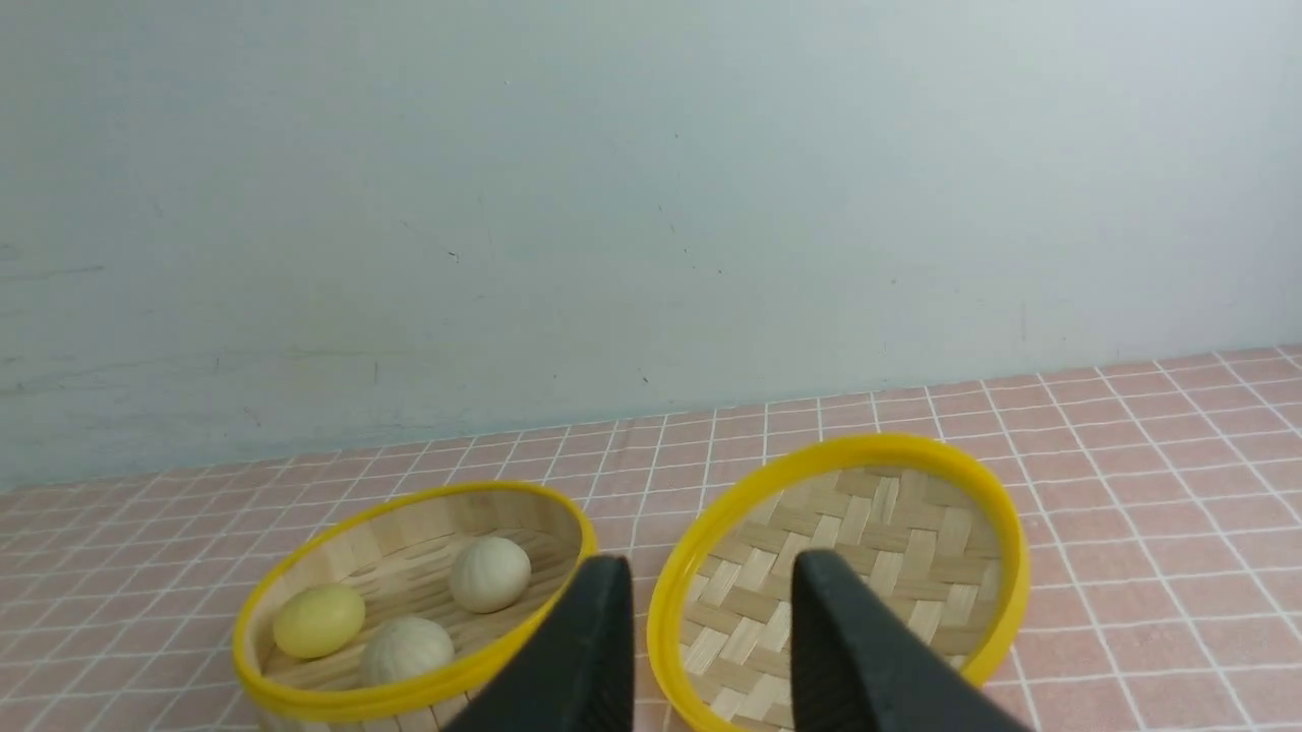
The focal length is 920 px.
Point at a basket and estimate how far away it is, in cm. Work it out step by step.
Position in the image: (888, 499)
Edge pixels: (648, 625), (1022, 533)
Size in the image = √((1022 − 648)² + (625 − 533)²) = 385 px
True size ≈ 22.4 cm
Depth = focal length × true size ÷ size in the image = 920 × 22.4 ÷ 385 = 53.5 cm
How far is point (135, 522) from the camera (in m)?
0.902
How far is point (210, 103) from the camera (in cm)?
80.2
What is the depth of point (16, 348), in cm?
92.4
